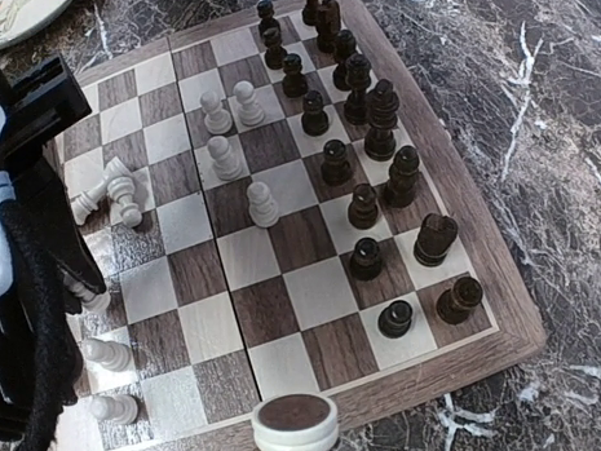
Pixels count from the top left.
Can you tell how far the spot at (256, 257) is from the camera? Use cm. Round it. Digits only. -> 23
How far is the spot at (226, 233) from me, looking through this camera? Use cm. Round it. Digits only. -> 23
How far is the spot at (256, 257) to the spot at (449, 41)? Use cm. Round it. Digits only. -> 23
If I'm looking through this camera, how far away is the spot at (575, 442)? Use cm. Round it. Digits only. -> 19
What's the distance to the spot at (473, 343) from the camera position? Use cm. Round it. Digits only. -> 20
